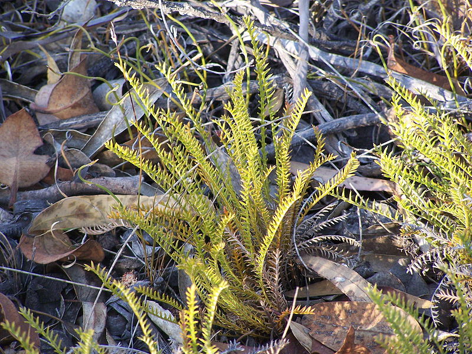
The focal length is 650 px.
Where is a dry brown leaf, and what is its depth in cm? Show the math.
Position in the image: (89, 210)
Edge pixels: (32, 222), (171, 197)
Span in pixels = sqrt((171 - 32)**2 + (222 - 197)**2) = 141 px
Physical span ~ 10.1 cm
Distance = focal length * physical span / span in pixels = 650 * 10.1 / 141 = 46.6 cm
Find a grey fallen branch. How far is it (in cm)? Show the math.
Position in the image: (329, 130)
Edge pixels: (265, 150), (377, 114)
Span in pixels = sqrt((377 - 265)**2 + (150 - 114)**2) = 118 px
Physical span ~ 9.1 cm
Distance = focal length * physical span / span in pixels = 650 * 9.1 / 118 = 50.1 cm
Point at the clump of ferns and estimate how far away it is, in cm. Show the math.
Position in the image: (225, 205)
Edge pixels: (248, 23), (258, 335)
Span in pixels = sqrt((258 - 248)**2 + (335 - 23)**2) = 312 px
Physical span ~ 19.6 cm
Distance = focal length * physical span / span in pixels = 650 * 19.6 / 312 = 40.8 cm
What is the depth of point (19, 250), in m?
0.455
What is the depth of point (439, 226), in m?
0.418
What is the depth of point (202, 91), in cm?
53.8
